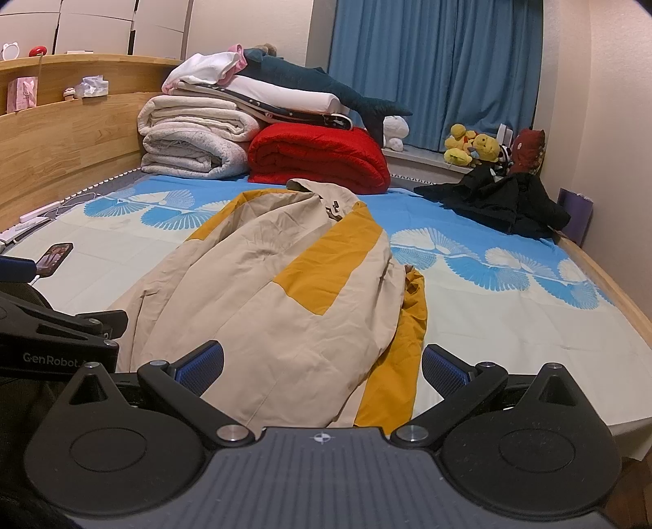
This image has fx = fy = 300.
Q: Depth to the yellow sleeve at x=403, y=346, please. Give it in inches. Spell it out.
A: sixteen inches
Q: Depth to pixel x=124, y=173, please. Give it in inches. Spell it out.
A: forty-seven inches
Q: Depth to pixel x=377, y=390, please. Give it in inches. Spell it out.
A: fourteen inches
